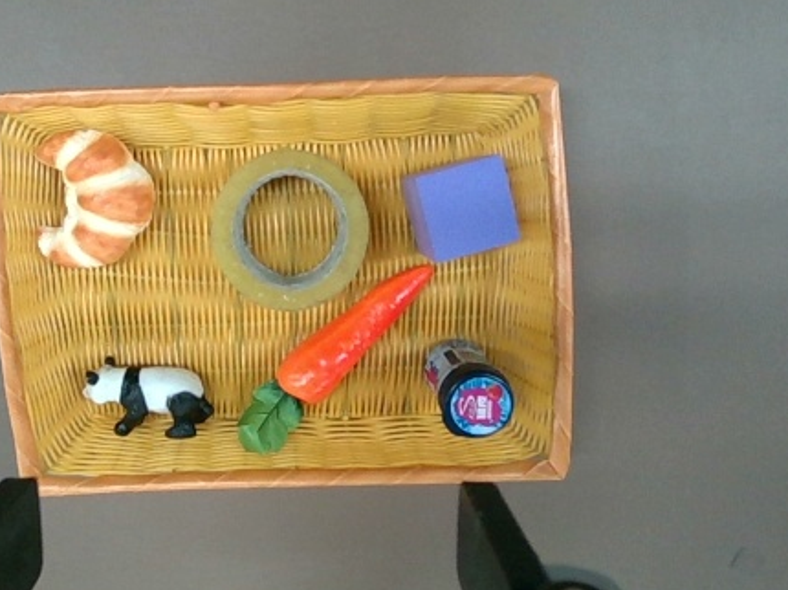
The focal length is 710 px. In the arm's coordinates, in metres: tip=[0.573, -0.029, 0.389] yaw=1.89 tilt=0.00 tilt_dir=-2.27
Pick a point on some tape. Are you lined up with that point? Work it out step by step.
Tape: pixel (288, 226)
Spot straight below the gripper: (280, 302)
Gap right in the picture ≈ 0.006 m
Gap up in the picture ≈ 0.051 m
Picture right, in the arm's axes = (cos(yaw), sin(yaw)) = (cos(1.89), sin(1.89)) = (-0.314, 0.949)
Picture up, in the arm's axes = (-sin(yaw), cos(yaw)) = (-0.949, -0.314)
Move = gap right × picture right + gap up × picture up = 0.006 × (-0.314, 0.949) + 0.051 × (-0.949, -0.314) = (-0.050, -0.010) m
Target = tip + move = (0.573, -0.029) + (-0.050, -0.010) = (0.523, -0.039) m
Distance to move = √((-0.050)² + (-0.010)²) = 0.051 m
Lined up (within 0.02 m)? 0.051 ≥ 0.02, so no
